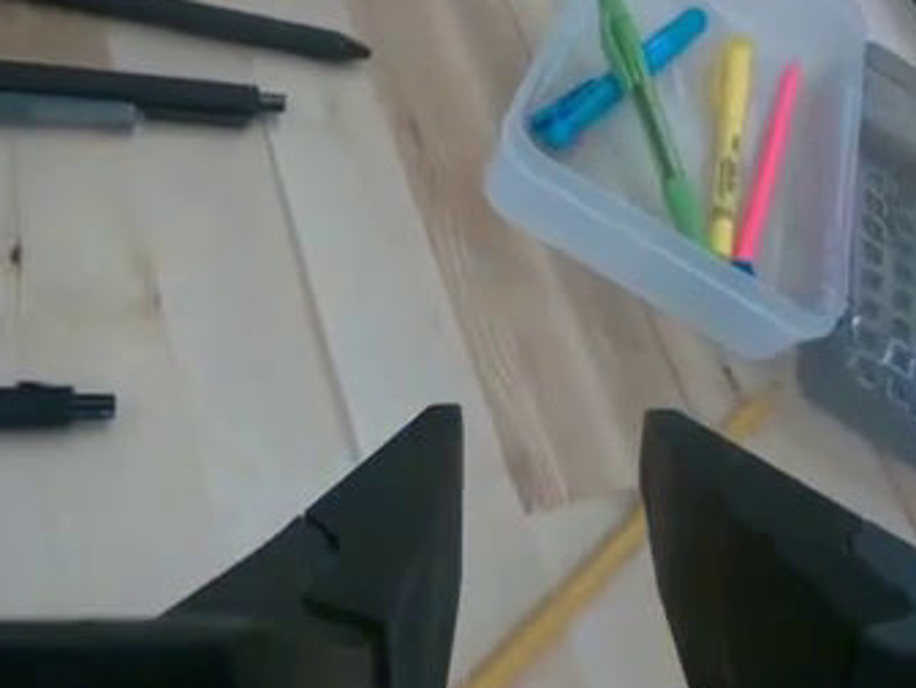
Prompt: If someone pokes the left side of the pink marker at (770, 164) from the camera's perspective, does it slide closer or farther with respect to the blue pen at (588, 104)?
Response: Farther

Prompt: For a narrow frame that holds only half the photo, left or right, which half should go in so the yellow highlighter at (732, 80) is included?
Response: Right

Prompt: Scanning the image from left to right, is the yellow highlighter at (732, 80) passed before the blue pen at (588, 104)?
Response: No

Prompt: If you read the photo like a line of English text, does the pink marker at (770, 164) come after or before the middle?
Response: After

